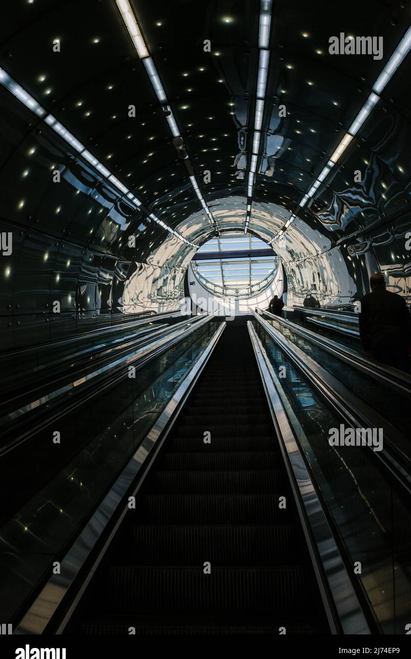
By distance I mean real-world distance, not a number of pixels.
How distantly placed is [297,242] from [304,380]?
19915 millimetres

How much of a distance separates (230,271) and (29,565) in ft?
182

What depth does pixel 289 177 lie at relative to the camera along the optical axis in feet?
54.1

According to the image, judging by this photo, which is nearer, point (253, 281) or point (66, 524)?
point (66, 524)

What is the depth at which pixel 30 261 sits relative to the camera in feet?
37.3

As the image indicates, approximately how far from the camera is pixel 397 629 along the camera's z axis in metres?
2.44

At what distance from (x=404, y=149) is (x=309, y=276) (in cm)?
1682

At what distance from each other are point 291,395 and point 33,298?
650 cm

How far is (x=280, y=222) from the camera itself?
81.8 feet

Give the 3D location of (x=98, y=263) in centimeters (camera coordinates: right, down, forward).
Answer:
(-302, -186, 1622)

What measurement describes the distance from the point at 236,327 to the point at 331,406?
19.3 m

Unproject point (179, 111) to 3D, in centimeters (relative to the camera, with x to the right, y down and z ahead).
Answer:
(-52, -433, 1136)

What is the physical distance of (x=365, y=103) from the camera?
30.4 feet

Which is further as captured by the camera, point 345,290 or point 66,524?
point 345,290

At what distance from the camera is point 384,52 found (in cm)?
761

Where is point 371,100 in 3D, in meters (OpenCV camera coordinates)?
(2.61, -3.61, 9.02)

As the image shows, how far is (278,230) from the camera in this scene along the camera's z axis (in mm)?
27561

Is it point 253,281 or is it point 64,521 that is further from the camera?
point 253,281

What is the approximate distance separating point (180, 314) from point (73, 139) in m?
18.7

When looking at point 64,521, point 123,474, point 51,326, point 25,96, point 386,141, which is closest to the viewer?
point 64,521

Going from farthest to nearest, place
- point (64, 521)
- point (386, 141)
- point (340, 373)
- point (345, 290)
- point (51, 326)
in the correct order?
point (345, 290) → point (51, 326) → point (386, 141) → point (340, 373) → point (64, 521)

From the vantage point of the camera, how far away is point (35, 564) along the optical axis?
322 cm

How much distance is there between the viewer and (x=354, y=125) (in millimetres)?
10327
